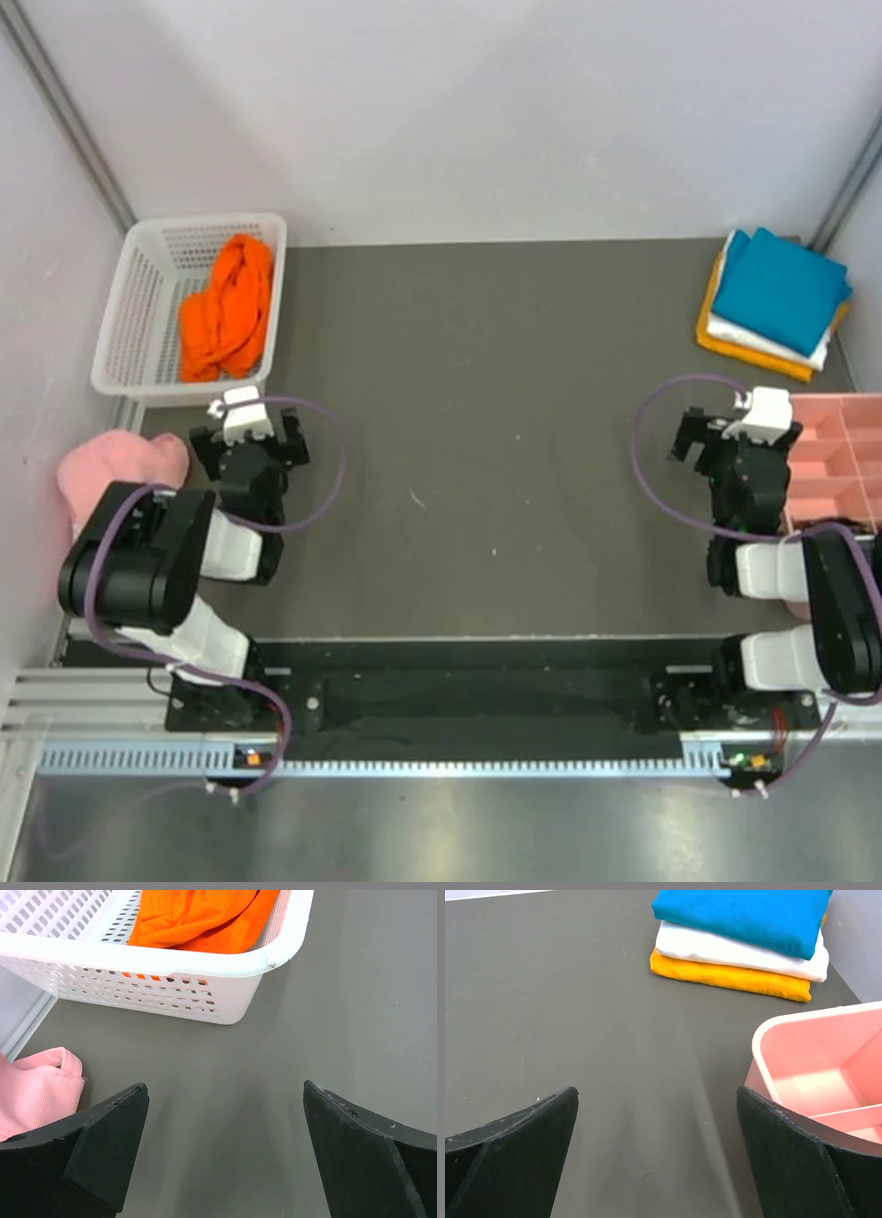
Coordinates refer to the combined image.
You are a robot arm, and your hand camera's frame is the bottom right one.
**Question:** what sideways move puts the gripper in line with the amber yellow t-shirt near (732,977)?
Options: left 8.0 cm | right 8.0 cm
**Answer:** right 8.0 cm

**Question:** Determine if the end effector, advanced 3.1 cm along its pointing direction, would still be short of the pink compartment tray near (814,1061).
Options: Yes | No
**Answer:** Yes

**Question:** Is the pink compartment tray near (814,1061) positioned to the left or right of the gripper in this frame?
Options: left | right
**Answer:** right

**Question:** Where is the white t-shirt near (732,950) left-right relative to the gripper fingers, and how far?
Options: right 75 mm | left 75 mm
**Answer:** right 75 mm

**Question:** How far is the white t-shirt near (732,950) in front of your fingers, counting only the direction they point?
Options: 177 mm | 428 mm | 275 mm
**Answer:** 177 mm

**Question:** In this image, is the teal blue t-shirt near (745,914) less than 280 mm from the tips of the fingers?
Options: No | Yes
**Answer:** Yes

